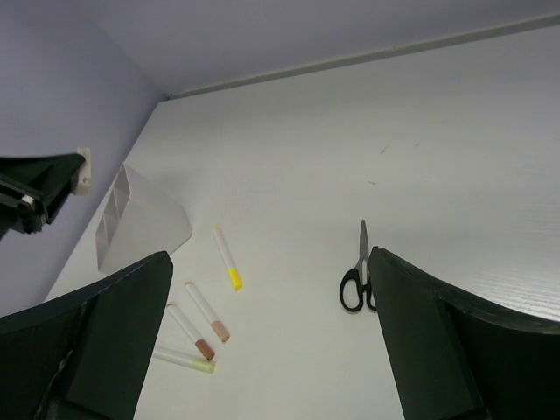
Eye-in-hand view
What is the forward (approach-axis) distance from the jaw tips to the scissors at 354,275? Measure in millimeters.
121 millimeters more.

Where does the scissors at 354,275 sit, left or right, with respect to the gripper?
I'm going with right.

